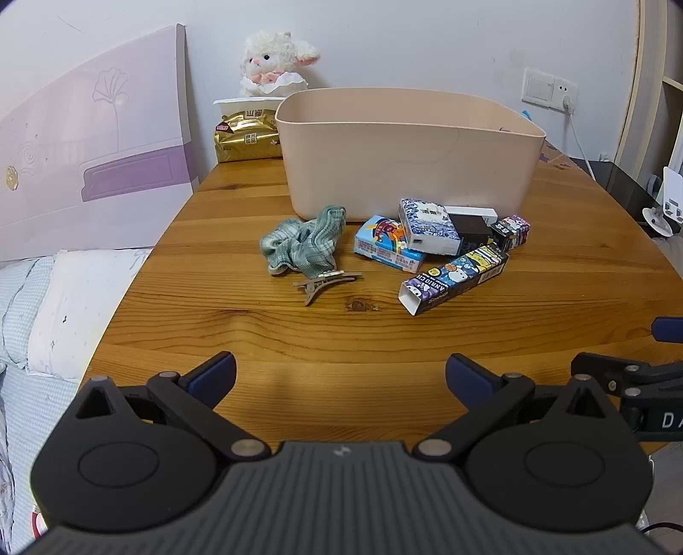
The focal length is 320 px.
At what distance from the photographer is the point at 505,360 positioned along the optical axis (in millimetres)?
217

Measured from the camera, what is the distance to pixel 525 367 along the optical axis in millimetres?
210

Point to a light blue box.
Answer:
(386,246)

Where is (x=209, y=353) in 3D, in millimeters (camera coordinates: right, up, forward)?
(-105, -58, 230)

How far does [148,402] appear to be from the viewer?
3.20 inches

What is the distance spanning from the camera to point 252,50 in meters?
0.471

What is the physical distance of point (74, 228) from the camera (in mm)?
702

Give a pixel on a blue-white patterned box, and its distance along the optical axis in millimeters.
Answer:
(429, 226), 270 millimeters

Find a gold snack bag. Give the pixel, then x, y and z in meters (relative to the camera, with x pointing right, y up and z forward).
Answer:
(248,137), at (-0.157, 0.235, 0.476)

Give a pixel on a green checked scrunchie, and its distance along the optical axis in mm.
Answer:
(305, 241), 267 mm

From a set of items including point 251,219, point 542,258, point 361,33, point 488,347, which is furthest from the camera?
point 361,33

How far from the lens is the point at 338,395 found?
0.205 metres

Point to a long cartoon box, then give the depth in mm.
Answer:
[455, 273], 253 mm

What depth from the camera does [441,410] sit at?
0.633 feet

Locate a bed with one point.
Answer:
(56, 308)

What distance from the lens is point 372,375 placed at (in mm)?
216

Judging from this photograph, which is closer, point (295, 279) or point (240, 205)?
point (295, 279)

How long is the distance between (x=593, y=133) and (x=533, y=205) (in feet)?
1.935

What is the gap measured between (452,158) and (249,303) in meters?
0.237

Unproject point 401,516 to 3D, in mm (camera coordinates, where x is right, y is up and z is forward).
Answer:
(10, -39, 41)

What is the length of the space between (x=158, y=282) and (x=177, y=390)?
0.254 metres

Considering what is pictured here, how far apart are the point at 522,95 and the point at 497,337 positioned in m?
0.684

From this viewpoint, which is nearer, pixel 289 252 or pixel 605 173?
pixel 289 252
